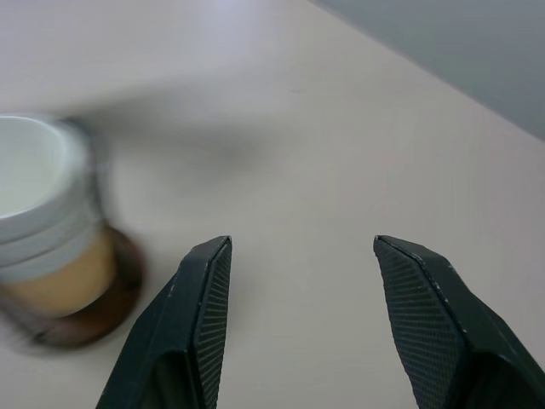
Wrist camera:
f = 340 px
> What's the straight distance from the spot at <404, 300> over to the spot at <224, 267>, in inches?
Approximately 1.8 inches
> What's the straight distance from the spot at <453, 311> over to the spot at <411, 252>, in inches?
Approximately 0.8 inches
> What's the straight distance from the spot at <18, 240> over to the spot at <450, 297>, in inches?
Approximately 6.2 inches
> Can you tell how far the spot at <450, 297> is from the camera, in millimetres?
Approximately 67 millimetres
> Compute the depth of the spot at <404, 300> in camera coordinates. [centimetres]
Approximately 8.2 centimetres
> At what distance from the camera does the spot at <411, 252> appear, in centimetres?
Approximately 8.1 centimetres
